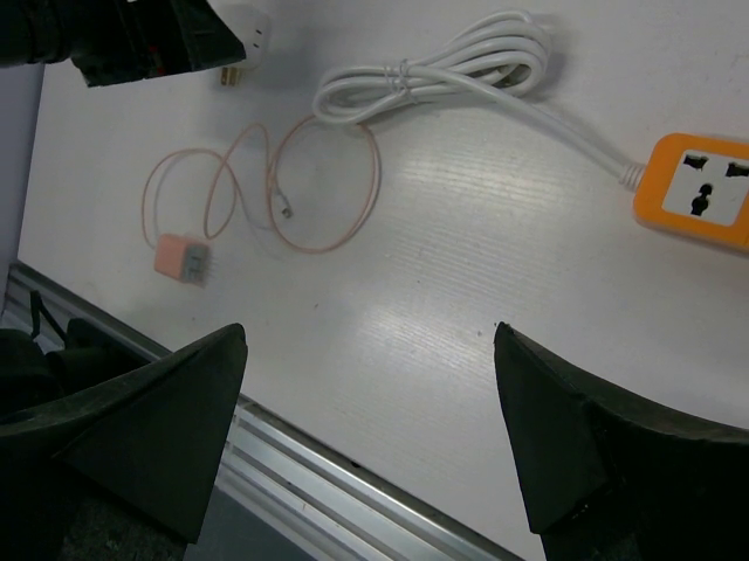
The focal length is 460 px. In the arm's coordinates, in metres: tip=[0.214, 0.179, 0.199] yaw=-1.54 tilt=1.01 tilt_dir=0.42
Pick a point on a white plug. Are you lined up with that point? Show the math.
White plug: pixel (246, 20)
Going straight down, the gripper lands at: (523, 310)
Gap right in the image ≈ -0.247 m
Gap up in the image ≈ 0.265 m
Image right, in the arm's axes = (cos(yaw), sin(yaw)) = (cos(-1.54), sin(-1.54)) = (0.031, -1.000)
Image up, in the arm's axes = (-sin(yaw), cos(yaw)) = (1.000, 0.031)
Move = gap right × image right + gap up × image up = -0.247 × (0.031, -1.000) + 0.265 × (1.000, 0.031) = (0.257, 0.255) m
Target = tip + move = (0.214, 0.179) + (0.257, 0.255) = (0.471, 0.434) m
Length of the move = √(0.257² + 0.255²) = 0.362 m
Lined up (within 0.02 m)? 0.362 ≥ 0.02, so no
